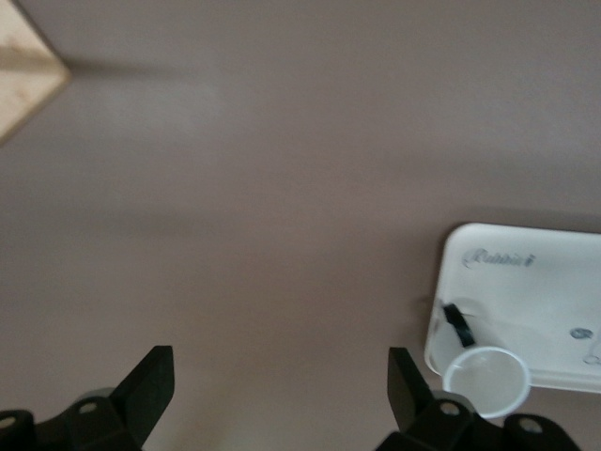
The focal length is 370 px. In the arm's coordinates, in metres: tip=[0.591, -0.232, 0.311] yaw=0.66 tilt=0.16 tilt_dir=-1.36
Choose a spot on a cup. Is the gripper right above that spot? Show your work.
Cup: pixel (485, 380)
Spot straight below the gripper: (312, 221)
Error right in the picture ≈ 0.225 m
Error up in the picture ≈ -0.203 m
Picture right, in the arm's axes = (cos(yaw), sin(yaw)) = (cos(0.66), sin(0.66)) = (0.790, 0.613)
Picture up, in the arm's axes = (-sin(yaw), cos(yaw)) = (-0.613, 0.790)
Move = error right × picture right + error up × picture up = 0.225 × (0.790, 0.613) + (-0.203) × (-0.613, 0.790) = (0.302, -0.022) m
New position = tip + move = (0.591, -0.232) + (0.302, -0.022) = (0.893, -0.254) m
Distance to move = √(0.302² + (-0.022)²) = 0.303 m
Lined up (within 0.02 m)? 0.303 ≥ 0.02, so no
